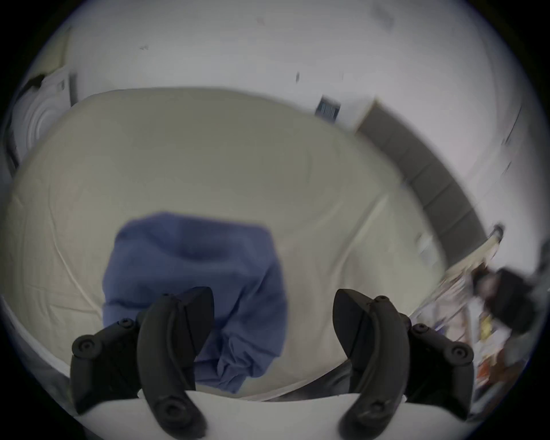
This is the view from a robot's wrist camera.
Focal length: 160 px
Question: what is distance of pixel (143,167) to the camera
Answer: 0.231 meters

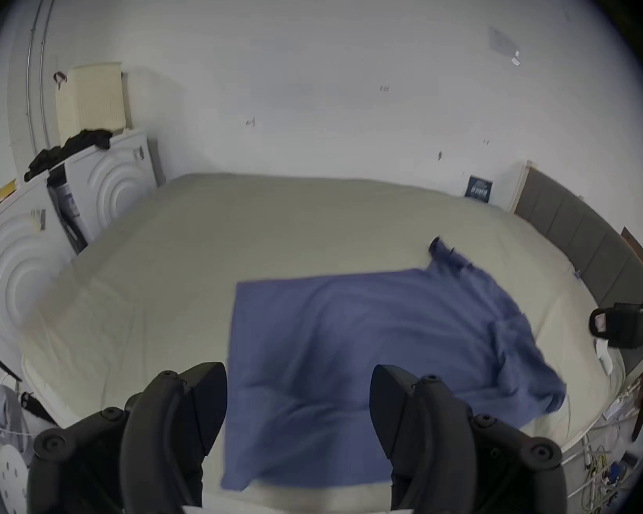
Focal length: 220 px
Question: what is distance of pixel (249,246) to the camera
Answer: 0.533 meters

